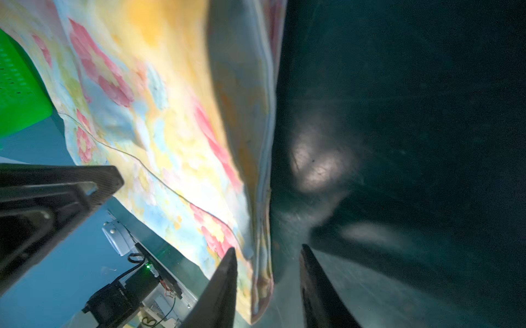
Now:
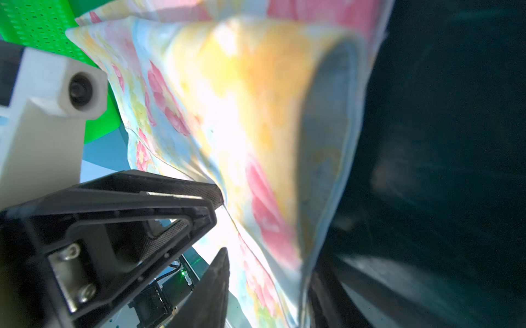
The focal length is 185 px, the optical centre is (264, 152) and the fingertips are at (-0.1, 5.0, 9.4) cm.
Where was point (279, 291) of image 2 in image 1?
[237, 235]
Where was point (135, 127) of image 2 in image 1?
[71, 109]
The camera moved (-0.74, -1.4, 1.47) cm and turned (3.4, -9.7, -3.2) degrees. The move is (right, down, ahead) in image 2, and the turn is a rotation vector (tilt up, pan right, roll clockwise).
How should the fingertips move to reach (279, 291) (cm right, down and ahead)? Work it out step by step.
Same point in image 1: (237, 235)
Lens distortion: small
Corrected for the turn = (237, 235) rotated by (-3.4, 9.7, 3.2) degrees = (263, 247)
Disparity in y = 247 − 291 = -44 px
Pixels from centre = 247 − 152 = 95 px
Depth = (focal length × move down − pixels from centre × move ahead) / disparity = (185 × (-1.4) − 95 × 1.47) / (-44) = (-259 − 139.65) / (-44) = -398.65 / (-44) = 9.1 cm
Right of the camera ≈ 0.7 cm
Down from the camera ≈ 6.4 cm
Offset = (right, down, depth) − fingertips = (0.7, 6.4, 9.1) − (-0.1, 5.0, 9.4) = (0.8, 1.4, -0.3) cm
Between the fingers? maybe
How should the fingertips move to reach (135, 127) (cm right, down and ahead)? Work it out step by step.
Same point in image 1: (71, 109)
Lens distortion: small, but non-square pixels can throw off triangulation
Depth by eye ≈ 20.8 cm
Right of the camera ≈ -14.6 cm
Down from the camera ≈ -2.6 cm
Offset = (right, down, depth) − fingertips = (-14.6, -2.6, 20.8) − (-0.1, 5.0, 9.4) = (-14.5, -7.6, 11.4) cm
Between the fingers? no
